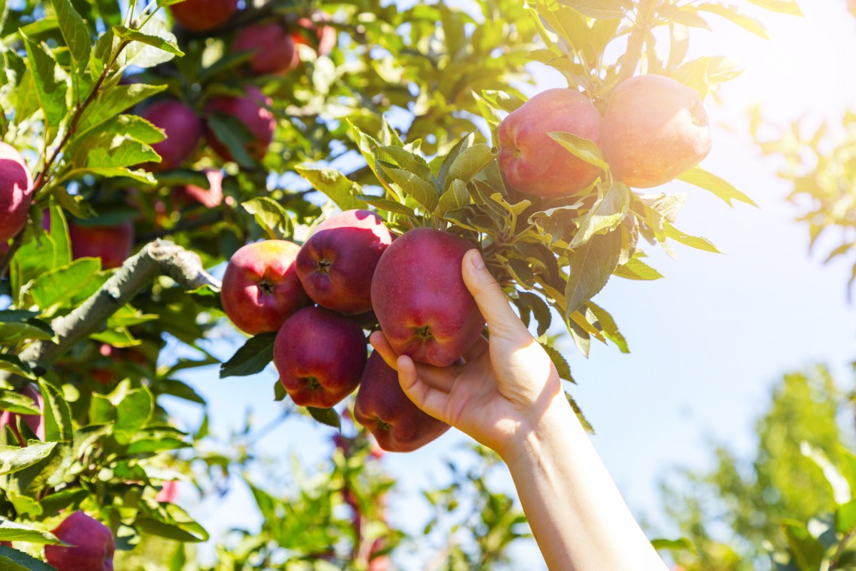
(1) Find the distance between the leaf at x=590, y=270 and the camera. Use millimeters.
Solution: Maybe 584 millimeters.
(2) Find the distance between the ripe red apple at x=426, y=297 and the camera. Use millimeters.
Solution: Maybe 604 millimeters.
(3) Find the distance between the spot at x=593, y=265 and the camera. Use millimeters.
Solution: Maybe 586 millimeters.
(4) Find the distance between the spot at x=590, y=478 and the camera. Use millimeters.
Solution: Maybe 600 millimeters.
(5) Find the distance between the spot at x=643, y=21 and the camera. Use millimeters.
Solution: Maybe 614 millimeters.
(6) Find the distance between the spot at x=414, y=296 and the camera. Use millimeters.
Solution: Maybe 603 millimeters.
